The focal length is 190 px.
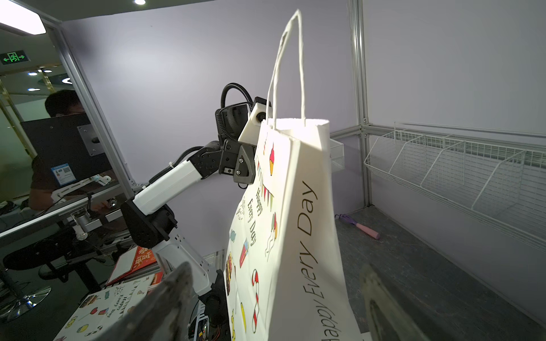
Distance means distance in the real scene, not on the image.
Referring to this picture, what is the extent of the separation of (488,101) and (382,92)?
0.35 metres

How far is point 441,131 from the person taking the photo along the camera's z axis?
1.881ft

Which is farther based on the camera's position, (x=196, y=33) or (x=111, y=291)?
(x=111, y=291)

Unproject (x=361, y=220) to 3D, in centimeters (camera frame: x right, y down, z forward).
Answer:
(40.5, 23.7, 89.7)

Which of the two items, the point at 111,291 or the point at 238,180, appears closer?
the point at 238,180

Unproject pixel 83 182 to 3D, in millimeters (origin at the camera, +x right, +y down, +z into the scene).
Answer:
(-750, 60, 748)

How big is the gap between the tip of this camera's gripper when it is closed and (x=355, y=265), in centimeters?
72.6

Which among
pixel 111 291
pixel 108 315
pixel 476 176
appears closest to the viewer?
pixel 476 176

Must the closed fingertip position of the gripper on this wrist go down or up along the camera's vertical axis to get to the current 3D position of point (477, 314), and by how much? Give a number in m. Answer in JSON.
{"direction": "down", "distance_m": 0.307}

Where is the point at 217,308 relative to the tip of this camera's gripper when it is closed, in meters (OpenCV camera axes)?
(-0.162, 0.327, 0.446)

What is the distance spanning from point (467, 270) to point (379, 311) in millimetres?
799

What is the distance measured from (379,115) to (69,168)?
1.23 meters

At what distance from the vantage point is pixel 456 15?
1.559ft

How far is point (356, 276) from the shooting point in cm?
65.4

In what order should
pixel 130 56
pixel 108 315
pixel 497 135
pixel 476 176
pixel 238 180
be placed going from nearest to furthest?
pixel 238 180 < pixel 497 135 < pixel 476 176 < pixel 130 56 < pixel 108 315

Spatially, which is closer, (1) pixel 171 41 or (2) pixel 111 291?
(1) pixel 171 41

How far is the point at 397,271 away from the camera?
64.0 cm

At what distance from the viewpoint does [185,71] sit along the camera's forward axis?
2.298ft

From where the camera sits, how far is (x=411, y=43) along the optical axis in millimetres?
603

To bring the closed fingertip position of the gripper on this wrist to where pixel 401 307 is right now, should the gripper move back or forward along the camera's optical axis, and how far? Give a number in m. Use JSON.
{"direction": "back", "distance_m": 0.032}

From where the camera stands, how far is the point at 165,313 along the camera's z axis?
7.8 cm

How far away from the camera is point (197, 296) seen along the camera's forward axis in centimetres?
56.9

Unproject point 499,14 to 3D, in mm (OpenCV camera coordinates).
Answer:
(475, -297, 402)

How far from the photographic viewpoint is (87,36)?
0.61 meters

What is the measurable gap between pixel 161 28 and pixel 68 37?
0.27 metres

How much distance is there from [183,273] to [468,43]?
714mm

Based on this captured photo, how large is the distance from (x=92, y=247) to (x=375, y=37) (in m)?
1.75
